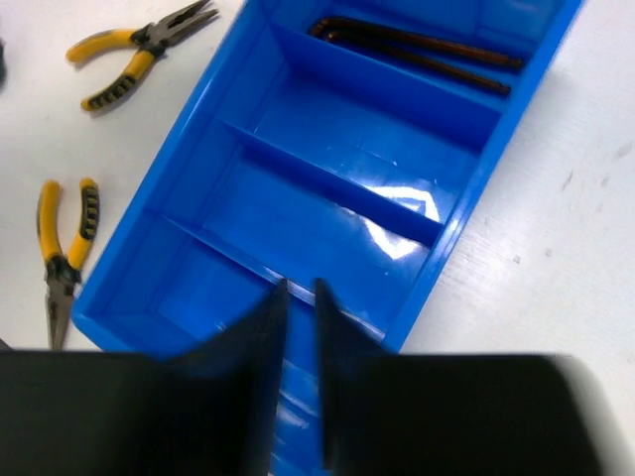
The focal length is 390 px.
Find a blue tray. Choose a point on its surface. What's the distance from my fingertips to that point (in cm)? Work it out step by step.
Where the fingertips would meet: pixel (301, 287), depth ~ 14.9 cm
Blue tray: pixel (331, 207), depth ~ 31.3 cm
Ahead = object depth - fingertip depth = 31.3 - 14.9 = 16.4 cm
Right of the fingertips ~ 1.8 cm
Down from the fingertips ~ -4.6 cm
Straight-line distance = sqrt(ahead**2 + right**2 + down**2) = sqrt(16.4**2 + 1.8**2 + (-4.6)**2) = 17.1 cm
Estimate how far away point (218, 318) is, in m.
0.32
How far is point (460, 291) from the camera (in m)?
0.29
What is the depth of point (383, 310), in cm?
29.3
